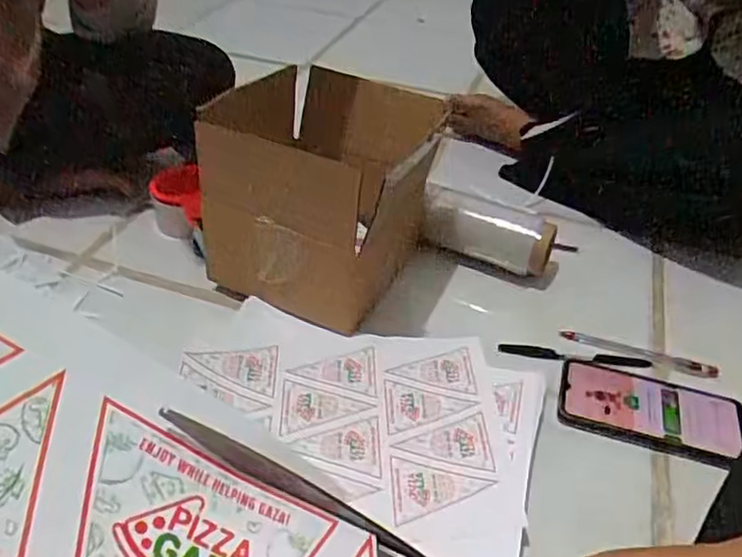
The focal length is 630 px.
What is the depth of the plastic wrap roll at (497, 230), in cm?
72.5
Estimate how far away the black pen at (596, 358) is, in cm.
62.5
